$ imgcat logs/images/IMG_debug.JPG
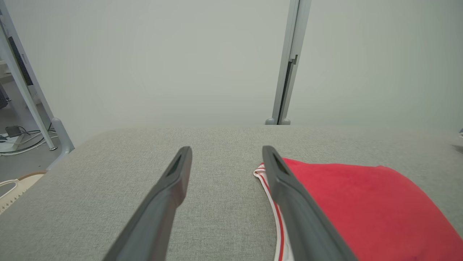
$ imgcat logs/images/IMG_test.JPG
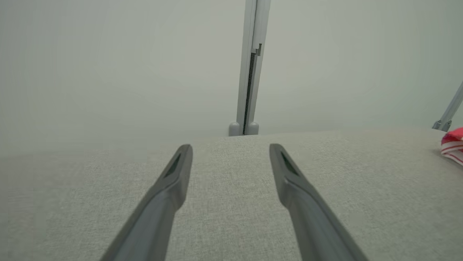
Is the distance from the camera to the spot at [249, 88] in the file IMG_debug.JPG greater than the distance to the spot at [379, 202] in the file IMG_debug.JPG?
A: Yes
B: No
A
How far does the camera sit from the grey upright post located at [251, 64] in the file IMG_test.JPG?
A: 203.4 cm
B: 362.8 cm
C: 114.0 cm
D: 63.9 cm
D
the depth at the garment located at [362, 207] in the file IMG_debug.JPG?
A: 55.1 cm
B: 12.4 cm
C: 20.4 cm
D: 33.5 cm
C
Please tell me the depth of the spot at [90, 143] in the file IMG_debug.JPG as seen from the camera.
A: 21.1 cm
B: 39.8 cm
B
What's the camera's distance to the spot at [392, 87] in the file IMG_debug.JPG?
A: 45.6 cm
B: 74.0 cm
B
